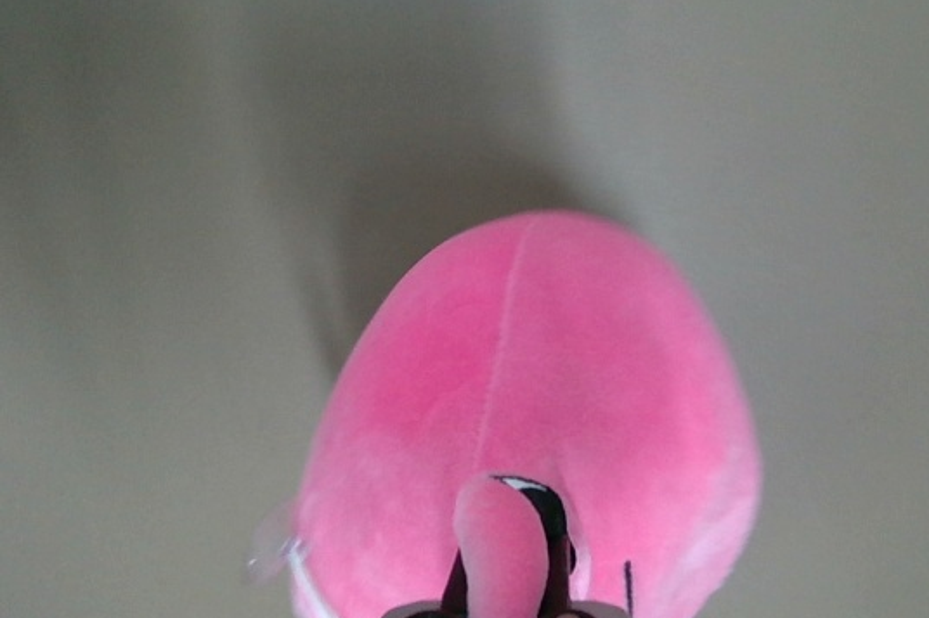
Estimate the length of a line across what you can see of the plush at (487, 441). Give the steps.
Actual size ≈ 13.9 cm
Edge pixels: (354, 350), (709, 593)
Size in pixels = √((709 − 354)² + (593 − 350)²) = 430 px
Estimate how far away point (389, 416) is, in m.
0.18
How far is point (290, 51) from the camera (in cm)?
30.5
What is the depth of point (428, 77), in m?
0.31
